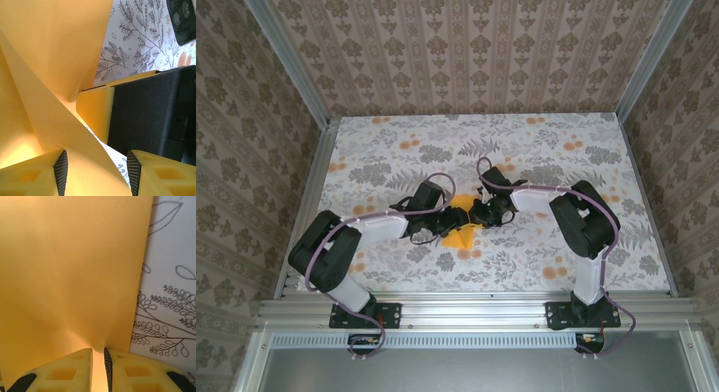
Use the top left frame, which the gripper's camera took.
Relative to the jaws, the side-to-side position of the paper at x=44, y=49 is 33 millimeters left.
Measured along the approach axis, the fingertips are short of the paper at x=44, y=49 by 32 millimeters.
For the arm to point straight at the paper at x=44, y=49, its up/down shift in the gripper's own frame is 56 millimeters up.
